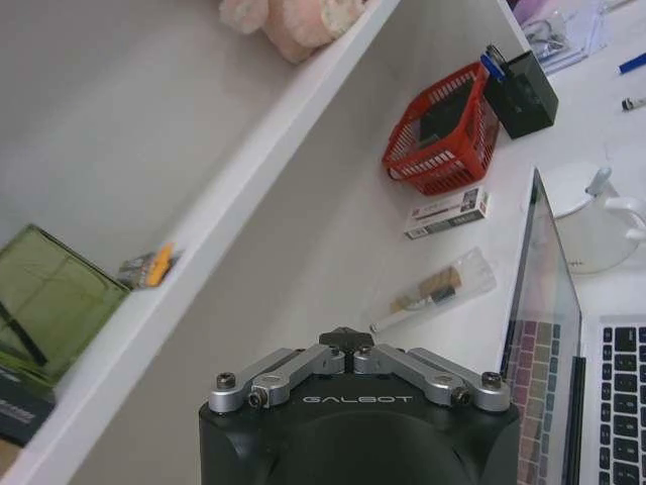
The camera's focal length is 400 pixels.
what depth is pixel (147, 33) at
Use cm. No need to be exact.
52 cm
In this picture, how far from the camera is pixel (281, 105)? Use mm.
463 mm
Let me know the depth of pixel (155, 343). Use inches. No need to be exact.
9 in
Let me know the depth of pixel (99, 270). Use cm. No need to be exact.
32 cm
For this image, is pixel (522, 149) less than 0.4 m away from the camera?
no
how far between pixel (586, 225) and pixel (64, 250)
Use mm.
480 mm
